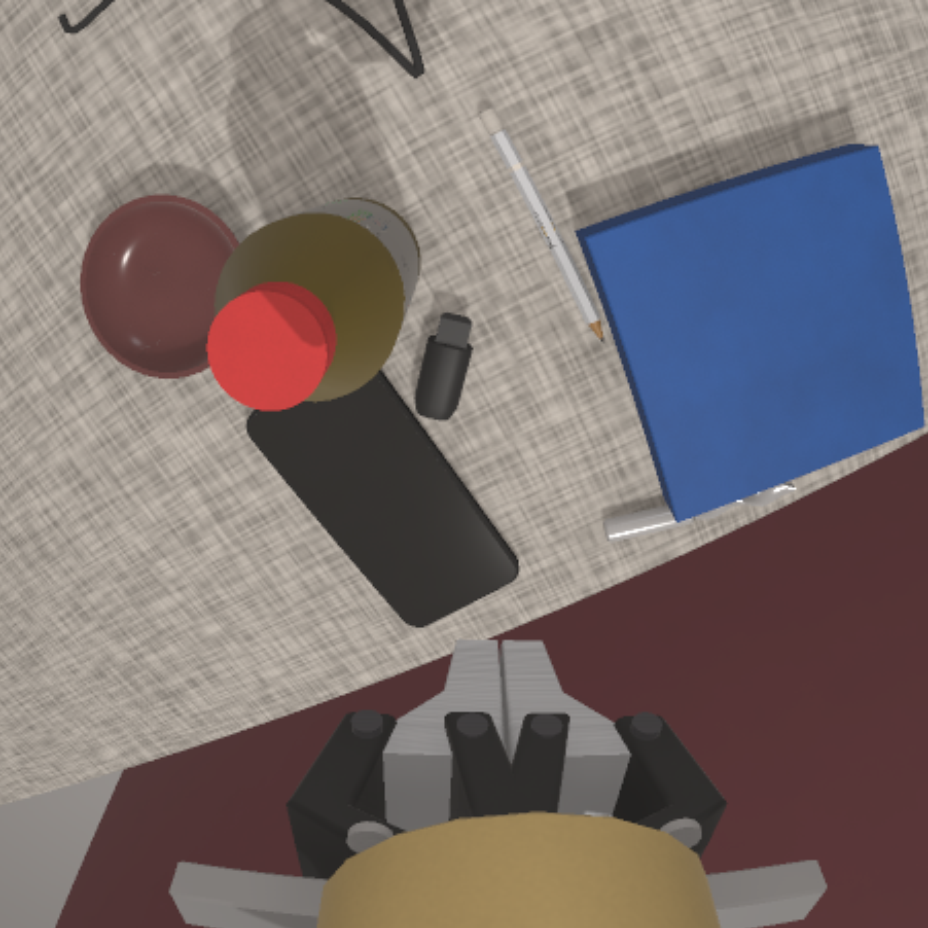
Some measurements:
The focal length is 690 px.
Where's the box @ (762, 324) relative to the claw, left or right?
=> The box @ (762, 324) lies to the gripper's right.
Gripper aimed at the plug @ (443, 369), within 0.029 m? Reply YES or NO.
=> YES.
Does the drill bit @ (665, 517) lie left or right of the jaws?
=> Relative to my fingers, the drill bit @ (665, 517) is on my right.
